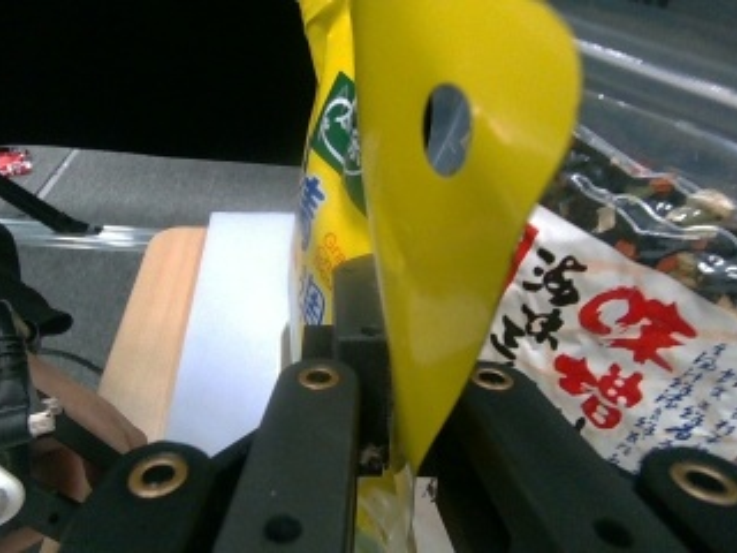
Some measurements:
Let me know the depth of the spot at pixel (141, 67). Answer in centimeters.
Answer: 111
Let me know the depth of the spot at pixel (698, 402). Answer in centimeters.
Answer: 15
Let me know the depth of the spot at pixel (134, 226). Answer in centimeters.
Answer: 134
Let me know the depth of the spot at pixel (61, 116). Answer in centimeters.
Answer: 119
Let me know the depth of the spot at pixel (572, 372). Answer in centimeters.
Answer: 17
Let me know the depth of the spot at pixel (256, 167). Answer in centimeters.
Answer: 160
